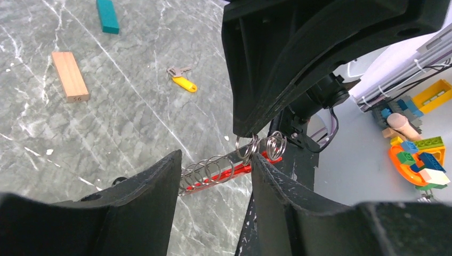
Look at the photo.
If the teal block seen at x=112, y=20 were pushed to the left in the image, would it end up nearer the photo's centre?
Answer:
no
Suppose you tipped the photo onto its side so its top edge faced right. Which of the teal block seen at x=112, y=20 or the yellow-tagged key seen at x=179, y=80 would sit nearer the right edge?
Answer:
the teal block
